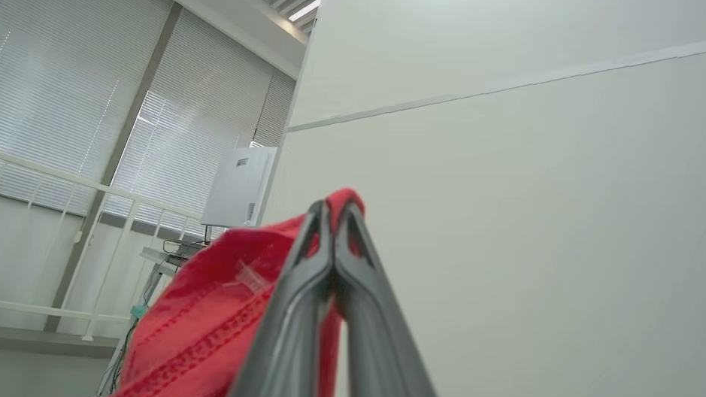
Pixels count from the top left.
### Give me the depth of the surface at (117, 213).
(A) 4.01m (B) 2.43m (C) 0.89m (D) 1.48m
B

### I want to know how far the surface at (592, 269) is from the camera.
(A) 0.21m (B) 0.33m (C) 0.53m (D) 0.13m
C

### Depth reading at the surface at (77, 61)?
(A) 0.53m (B) 2.08m (C) 4.09m (D) 1.05m
B

### How much is the distance from the surface at (592, 269) to the surface at (330, 92)?
(A) 0.81m (B) 0.48m
A

### How far off is the surface at (165, 70) from whoever took this picture?
(A) 2.39m (B) 1.24m (C) 0.64m
A

### From this vantage point, how far off is the surface at (118, 213)?
(A) 2.43m (B) 4.32m (C) 1.37m
A

### Give the 3D distance separating the surface at (208, 172) and the surface at (117, 213).
(A) 2.55m (B) 5.01m (C) 1.30m (D) 0.67m
D

